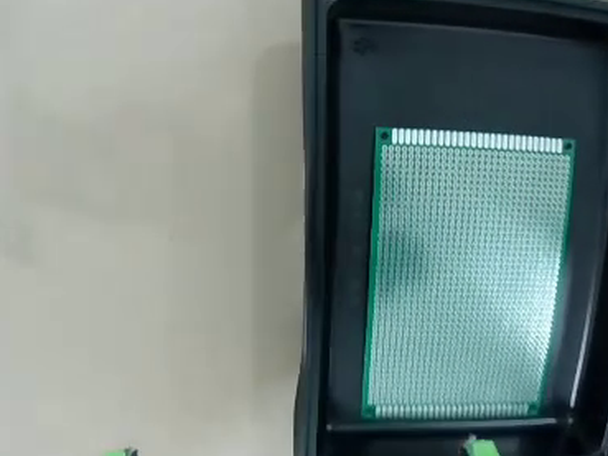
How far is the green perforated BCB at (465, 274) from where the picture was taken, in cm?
23.0
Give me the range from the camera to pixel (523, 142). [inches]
8.6
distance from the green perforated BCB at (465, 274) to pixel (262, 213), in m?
0.084
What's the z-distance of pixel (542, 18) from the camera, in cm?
19.1
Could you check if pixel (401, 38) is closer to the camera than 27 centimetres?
Yep
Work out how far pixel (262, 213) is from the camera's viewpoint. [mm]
226
